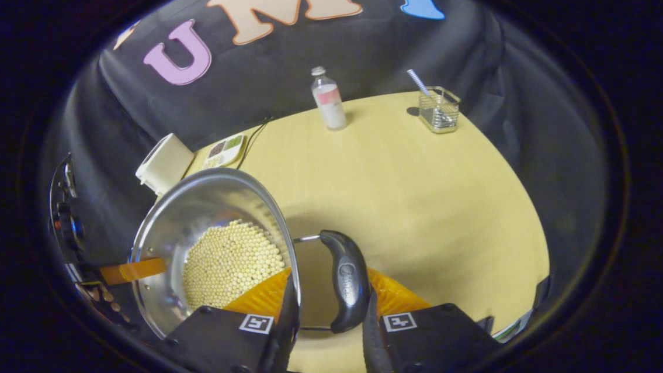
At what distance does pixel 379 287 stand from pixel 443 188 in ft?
0.907

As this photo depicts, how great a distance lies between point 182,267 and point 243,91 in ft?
1.964

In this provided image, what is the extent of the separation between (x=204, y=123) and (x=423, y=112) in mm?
757

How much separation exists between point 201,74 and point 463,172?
801 mm

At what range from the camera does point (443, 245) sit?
0.246m

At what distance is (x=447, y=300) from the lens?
0.189m

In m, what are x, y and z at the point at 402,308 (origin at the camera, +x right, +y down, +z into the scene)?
(0.039, 0.073, 0.076)

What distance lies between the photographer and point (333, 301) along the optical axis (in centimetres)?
23.1

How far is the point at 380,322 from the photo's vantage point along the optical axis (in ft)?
0.208

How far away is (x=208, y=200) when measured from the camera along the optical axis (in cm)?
20.5

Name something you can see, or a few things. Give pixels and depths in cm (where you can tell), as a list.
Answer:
- small bottle (328, 99): 40.4 cm
- wire basket (439, 110)

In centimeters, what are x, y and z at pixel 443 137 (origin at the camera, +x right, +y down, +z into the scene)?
(26.7, -13.2, 38.0)

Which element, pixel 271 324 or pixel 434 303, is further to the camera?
pixel 434 303

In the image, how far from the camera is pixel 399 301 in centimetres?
8.4

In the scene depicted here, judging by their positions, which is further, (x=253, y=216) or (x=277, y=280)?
(x=253, y=216)

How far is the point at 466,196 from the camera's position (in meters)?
0.281

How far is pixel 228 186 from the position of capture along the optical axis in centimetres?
18.6

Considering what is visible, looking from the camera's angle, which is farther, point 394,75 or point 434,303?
point 394,75
